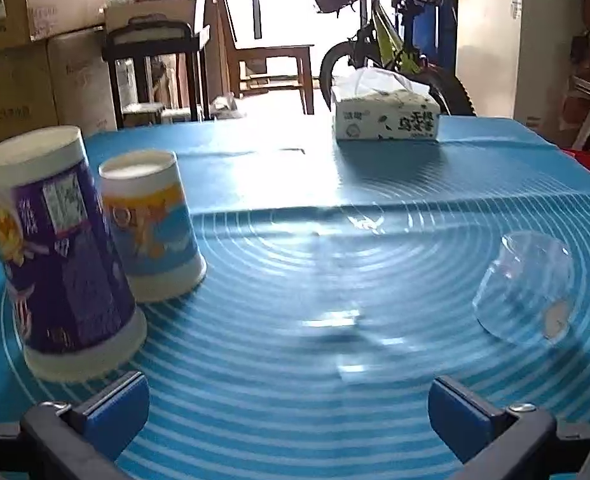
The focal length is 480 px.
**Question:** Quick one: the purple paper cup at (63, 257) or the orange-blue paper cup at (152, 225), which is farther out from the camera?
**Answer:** The orange-blue paper cup.

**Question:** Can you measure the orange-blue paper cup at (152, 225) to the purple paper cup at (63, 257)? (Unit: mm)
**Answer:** 77 millimetres.

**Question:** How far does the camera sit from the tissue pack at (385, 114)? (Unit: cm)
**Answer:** 56.0 centimetres.

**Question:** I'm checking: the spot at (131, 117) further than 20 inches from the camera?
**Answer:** Yes.

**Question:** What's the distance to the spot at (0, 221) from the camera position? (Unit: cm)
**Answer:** 19.4 centimetres.

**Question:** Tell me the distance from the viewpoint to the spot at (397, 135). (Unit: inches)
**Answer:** 22.5 inches.

